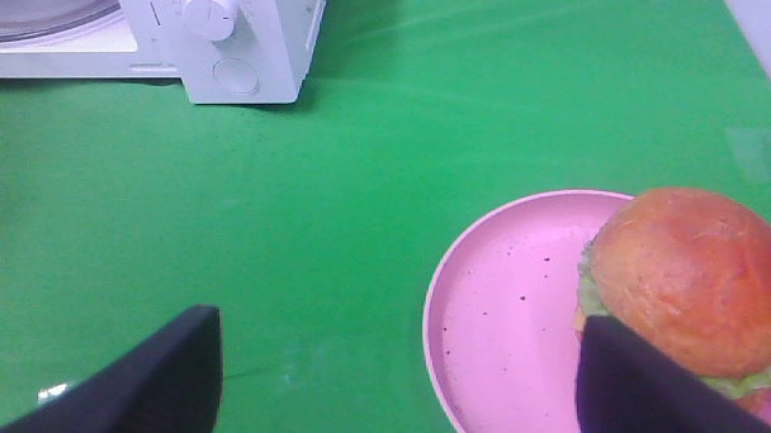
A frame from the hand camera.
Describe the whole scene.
A burger with some greenery under its bun sits on a round pink plate on a green surface. A white object with a round knob on its front is at the top left. Two dark, blurry gripper fingers show along the bottom edge.
How far to go forward till I'm level with the burger near column 691, row 289? A rough figure will do. Tell me briefly.
0.17 m from the fingertips.
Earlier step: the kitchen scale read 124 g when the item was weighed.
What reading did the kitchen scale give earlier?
124 g
Could you work out how far sideways the hand must move to line up with the burger near column 691, row 289? A rough figure will do. Tell me briefly.
Approximately 0.14 m to the right.
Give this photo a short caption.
Burger on a pink plate
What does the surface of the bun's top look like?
Smooth, with mottled golden-brown colouring
